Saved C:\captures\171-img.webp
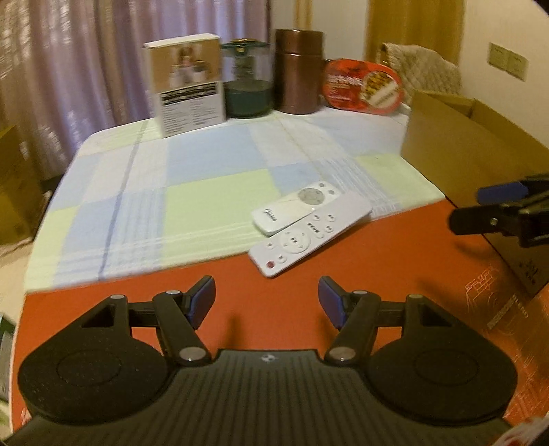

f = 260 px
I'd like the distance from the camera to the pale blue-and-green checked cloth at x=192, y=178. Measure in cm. 34.9
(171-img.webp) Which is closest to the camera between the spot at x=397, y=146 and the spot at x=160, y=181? spot at x=160, y=181
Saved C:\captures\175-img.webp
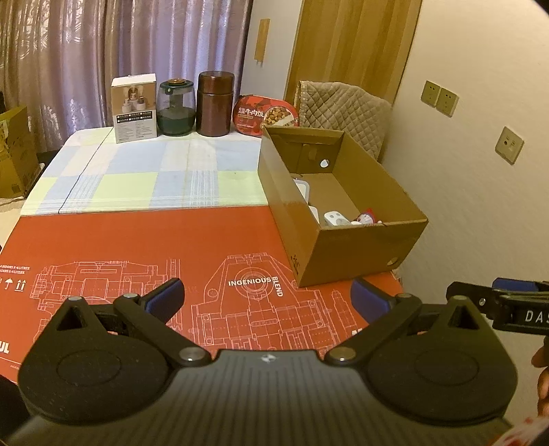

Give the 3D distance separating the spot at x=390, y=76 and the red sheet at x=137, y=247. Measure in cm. 106.0
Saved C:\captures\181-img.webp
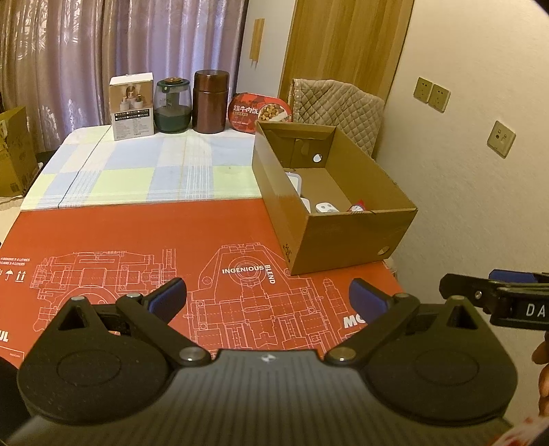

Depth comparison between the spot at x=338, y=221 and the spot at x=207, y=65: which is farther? spot at x=207, y=65
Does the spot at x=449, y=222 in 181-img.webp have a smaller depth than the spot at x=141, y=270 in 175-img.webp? No.
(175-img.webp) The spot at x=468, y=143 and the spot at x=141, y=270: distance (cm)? 96.7
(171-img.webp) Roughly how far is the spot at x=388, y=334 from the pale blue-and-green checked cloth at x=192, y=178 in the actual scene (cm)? 30.7
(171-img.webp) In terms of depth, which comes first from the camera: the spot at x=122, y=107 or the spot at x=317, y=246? spot at x=317, y=246
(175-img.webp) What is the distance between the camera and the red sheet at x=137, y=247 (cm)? 40.3
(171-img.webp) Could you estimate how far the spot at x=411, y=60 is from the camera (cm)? 56.6
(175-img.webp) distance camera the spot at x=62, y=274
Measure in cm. 32.3
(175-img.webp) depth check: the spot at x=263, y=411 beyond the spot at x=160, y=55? No.
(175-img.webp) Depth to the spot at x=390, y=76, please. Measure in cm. 85.0
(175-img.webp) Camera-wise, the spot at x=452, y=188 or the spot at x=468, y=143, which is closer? spot at x=468, y=143
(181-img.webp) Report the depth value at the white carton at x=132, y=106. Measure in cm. 61.8
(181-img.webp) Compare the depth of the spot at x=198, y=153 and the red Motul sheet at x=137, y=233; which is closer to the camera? red Motul sheet at x=137, y=233
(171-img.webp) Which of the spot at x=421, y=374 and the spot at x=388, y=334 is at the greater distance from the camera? spot at x=388, y=334
